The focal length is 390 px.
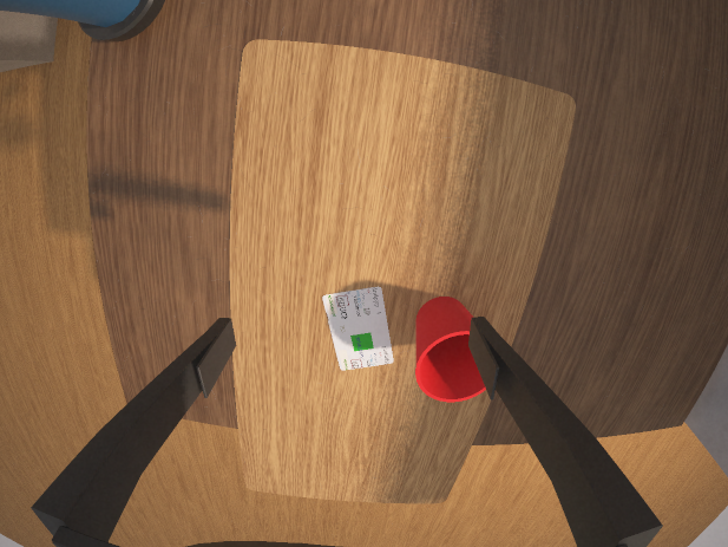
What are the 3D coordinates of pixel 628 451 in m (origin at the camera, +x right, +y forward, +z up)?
(1.563, 1.804, -1.065)

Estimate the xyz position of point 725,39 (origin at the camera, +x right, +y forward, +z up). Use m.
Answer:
(0.391, 0.242, 0.254)

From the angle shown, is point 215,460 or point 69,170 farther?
point 215,460

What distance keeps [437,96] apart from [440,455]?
0.400 metres

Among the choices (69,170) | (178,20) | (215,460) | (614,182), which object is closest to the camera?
(178,20)

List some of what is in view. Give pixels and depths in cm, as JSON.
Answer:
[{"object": "card", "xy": [359, 327], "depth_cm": 36.6}, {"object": "cup", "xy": [450, 357], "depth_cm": 35.0}]

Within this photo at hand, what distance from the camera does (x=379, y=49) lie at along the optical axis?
271mm

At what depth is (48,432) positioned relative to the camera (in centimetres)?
169.5

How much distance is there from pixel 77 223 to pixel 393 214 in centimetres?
142.7

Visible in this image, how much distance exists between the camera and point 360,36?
10.49 inches

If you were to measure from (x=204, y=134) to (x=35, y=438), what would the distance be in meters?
2.690

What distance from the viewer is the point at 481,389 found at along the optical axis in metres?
0.304

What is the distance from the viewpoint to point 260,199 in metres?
0.317

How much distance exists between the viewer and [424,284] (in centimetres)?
35.0

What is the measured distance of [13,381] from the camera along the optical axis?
154.1 centimetres

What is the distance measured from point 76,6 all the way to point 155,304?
0.280 metres

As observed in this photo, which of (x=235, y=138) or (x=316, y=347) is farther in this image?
(x=316, y=347)

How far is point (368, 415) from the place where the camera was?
41.3cm
